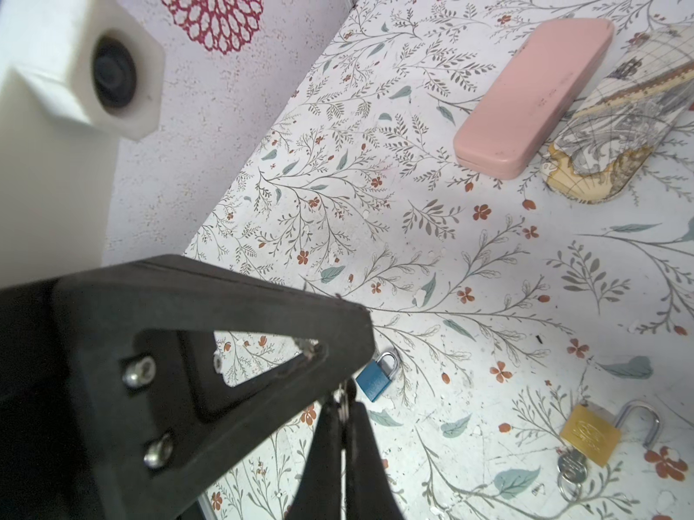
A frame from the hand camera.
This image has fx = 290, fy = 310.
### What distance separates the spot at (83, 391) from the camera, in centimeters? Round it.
The depth is 7 cm.

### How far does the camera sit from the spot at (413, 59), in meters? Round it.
It's about 0.41 m away.

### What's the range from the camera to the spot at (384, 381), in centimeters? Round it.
Roughly 26 cm from the viewpoint.

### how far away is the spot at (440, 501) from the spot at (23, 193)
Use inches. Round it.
My estimate is 11 in.

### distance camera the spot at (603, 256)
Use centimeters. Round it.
Maybe 23 cm.

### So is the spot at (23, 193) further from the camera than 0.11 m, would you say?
no

